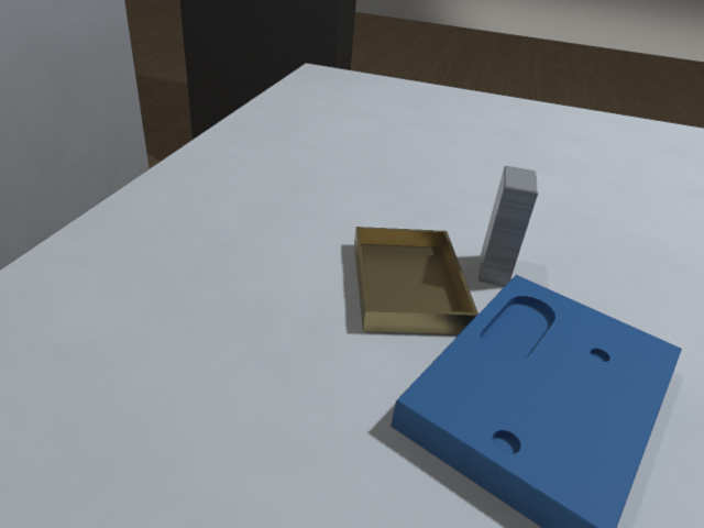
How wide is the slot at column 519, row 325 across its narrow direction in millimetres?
23 millimeters.

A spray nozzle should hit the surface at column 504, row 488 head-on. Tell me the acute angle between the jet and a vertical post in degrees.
90°.

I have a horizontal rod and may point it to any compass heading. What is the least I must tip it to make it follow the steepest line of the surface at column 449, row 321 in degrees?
90°.

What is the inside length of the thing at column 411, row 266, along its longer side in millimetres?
75 millimeters.

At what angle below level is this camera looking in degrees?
35°.

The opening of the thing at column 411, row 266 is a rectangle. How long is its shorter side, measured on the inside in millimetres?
52 millimeters.

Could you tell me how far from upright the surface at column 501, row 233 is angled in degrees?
0°.

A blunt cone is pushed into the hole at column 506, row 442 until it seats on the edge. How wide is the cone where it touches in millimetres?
11 millimeters.

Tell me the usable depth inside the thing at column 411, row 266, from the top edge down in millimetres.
11 millimeters.

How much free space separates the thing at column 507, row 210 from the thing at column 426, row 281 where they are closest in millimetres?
14 millimeters.

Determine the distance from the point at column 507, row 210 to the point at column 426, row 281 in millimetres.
59 millimeters.

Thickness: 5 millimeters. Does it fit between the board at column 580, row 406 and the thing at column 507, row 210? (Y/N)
Y.

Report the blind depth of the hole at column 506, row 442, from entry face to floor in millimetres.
4 millimeters.

